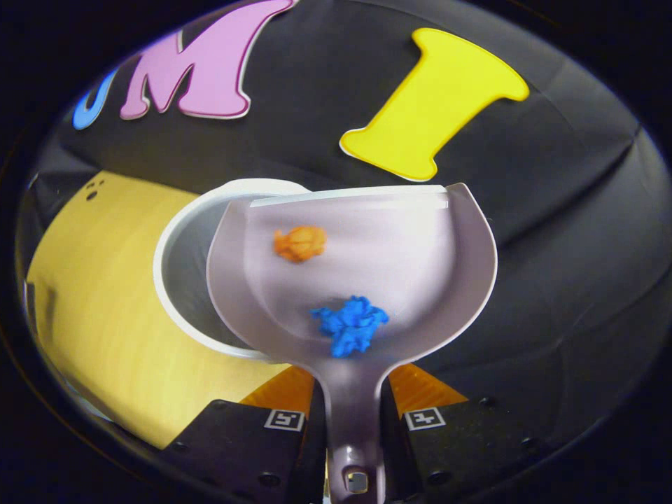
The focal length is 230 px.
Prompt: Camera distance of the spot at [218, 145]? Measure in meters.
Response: 0.326 m.

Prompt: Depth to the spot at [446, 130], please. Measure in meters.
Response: 0.241 m.

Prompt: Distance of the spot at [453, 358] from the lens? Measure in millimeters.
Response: 519 mm.

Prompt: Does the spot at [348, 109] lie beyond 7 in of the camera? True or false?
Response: True.

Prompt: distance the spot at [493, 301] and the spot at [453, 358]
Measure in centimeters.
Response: 23.6 cm.

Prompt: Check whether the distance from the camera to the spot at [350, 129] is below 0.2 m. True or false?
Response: False.

